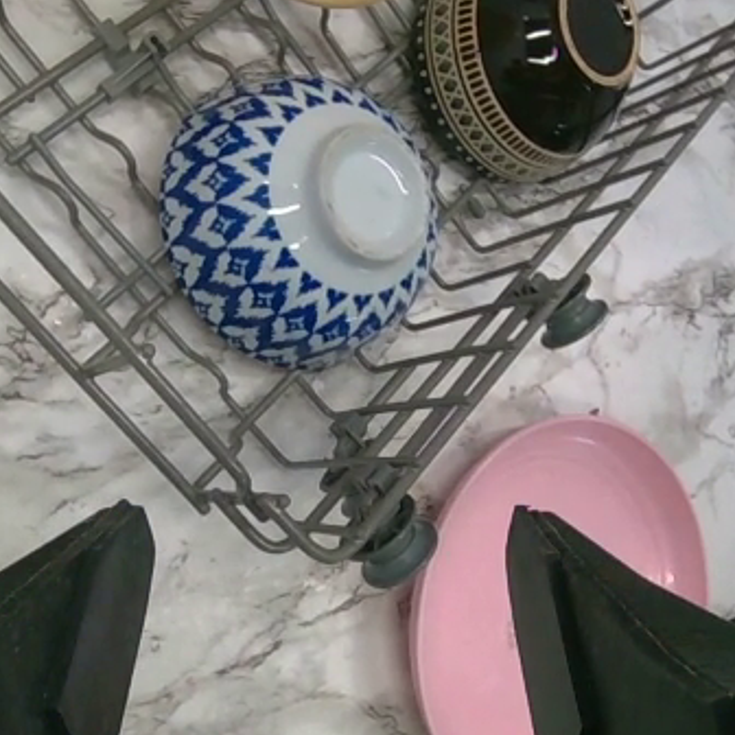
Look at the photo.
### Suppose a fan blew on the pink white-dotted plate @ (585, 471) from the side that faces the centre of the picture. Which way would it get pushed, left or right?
Right

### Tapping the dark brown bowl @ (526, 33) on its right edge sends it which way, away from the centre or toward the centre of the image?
Toward the centre

